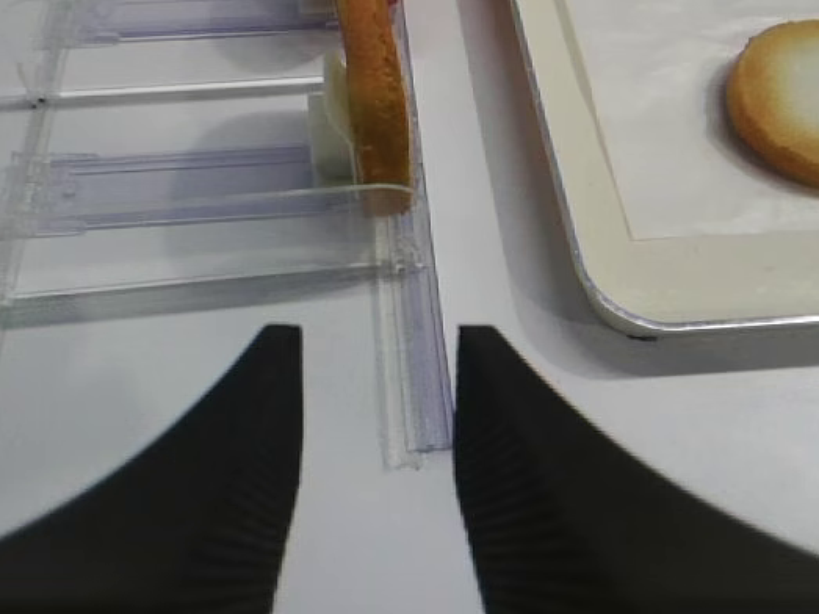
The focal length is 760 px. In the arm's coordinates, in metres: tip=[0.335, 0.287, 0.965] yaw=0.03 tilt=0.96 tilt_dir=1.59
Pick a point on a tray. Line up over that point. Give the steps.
Tray: at (691, 284)
Spot straight below the gripper: (373, 556)
Error right in the picture ≈ 0.129 m
Error up in the picture ≈ 0.099 m
Picture right, in the arm's axes = (cos(yaw), sin(yaw)) = (cos(0.03), sin(0.03)) = (1.000, 0.030)
Picture up, in the arm's axes = (-sin(yaw), cos(yaw)) = (-0.030, 1.000)
Move = error right × picture right + error up × picture up = 0.129 × (1.000, 0.030) + 0.099 × (-0.030, 1.000) = (0.126, 0.103) m
Goal = tip + move = (0.335, 0.287) + (0.126, 0.103) = (0.461, 0.390) m
Length of the move = √(0.126² + 0.103²) = 0.163 m
Lined up already (within 0.02 m)? 0.163 ≥ 0.02, so no
